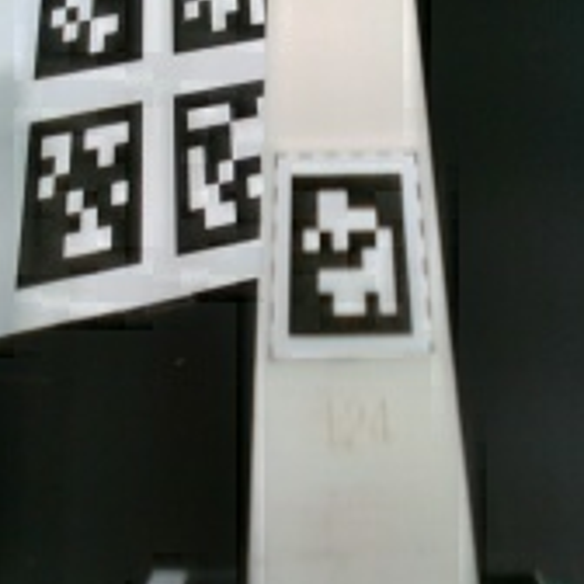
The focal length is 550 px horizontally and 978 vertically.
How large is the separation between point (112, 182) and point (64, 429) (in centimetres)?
6.3

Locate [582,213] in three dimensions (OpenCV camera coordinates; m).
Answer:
(0.117, -0.018, 0.217)

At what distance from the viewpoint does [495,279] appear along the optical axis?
20.9 centimetres

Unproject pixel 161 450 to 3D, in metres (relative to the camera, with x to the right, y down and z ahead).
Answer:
(-0.046, 0.032, 0.197)

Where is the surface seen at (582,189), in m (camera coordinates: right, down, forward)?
(0.119, -0.024, 0.220)

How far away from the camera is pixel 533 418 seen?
0.192m

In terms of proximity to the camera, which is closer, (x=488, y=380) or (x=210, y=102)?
(x=488, y=380)

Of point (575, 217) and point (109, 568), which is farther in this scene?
point (575, 217)

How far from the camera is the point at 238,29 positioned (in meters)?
0.258

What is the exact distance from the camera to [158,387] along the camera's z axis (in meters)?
0.204

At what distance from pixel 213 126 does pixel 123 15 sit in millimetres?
59

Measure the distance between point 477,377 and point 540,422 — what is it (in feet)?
0.076

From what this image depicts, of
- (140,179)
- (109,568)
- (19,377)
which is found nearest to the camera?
(109,568)

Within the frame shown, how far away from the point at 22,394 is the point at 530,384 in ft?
0.607

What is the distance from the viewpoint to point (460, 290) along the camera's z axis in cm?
20.9

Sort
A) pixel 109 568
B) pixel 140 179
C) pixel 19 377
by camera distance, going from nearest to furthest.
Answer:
pixel 109 568, pixel 19 377, pixel 140 179

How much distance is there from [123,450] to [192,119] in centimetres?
8.7

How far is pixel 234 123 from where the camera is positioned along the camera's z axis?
240 mm

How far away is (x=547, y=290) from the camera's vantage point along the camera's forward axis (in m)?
0.207

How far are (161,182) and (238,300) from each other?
0.154 ft

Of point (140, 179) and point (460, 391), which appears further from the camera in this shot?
point (140, 179)

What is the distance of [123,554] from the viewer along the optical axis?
18.6cm

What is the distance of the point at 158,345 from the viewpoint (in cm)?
20.9
